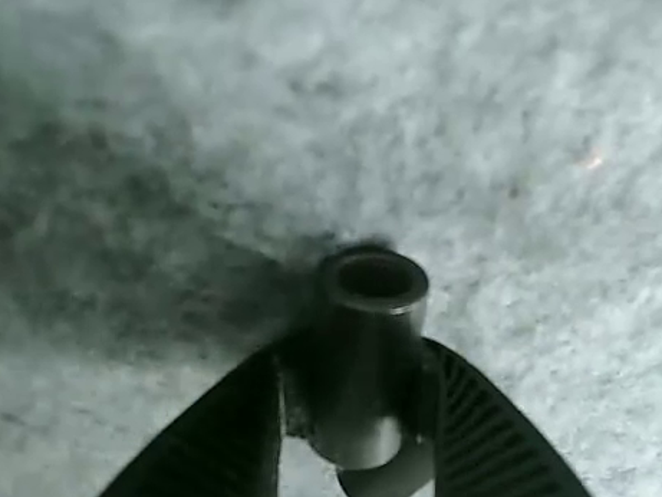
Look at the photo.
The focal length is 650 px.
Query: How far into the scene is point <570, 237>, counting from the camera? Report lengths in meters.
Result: 0.106m.
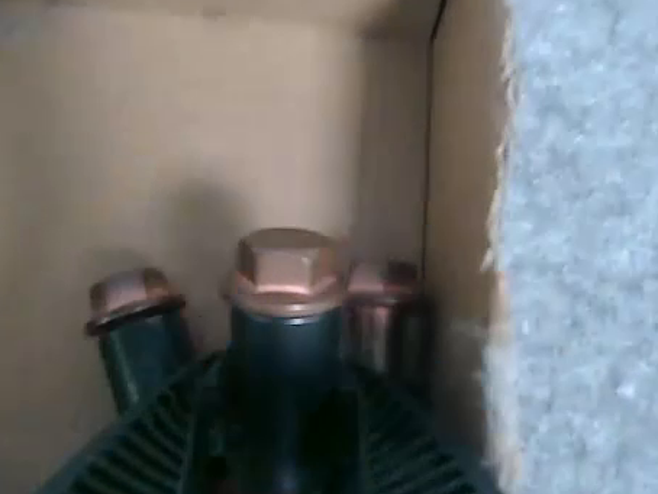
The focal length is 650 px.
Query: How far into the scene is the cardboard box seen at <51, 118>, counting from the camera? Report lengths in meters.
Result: 0.161m.
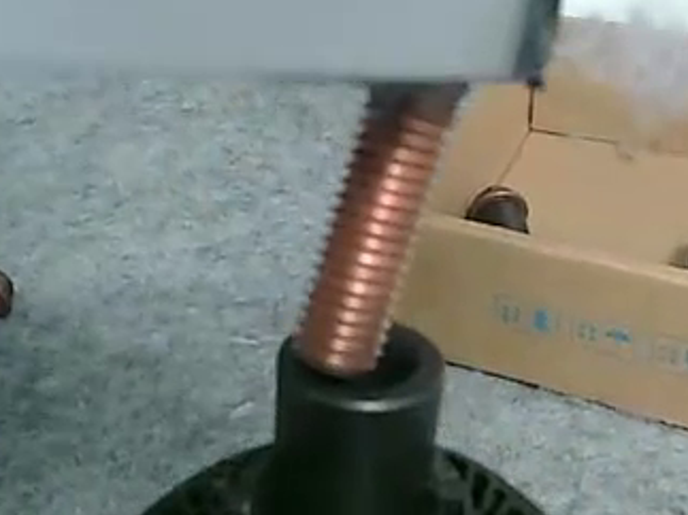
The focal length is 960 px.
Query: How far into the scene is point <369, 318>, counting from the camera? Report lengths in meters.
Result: 0.101m.
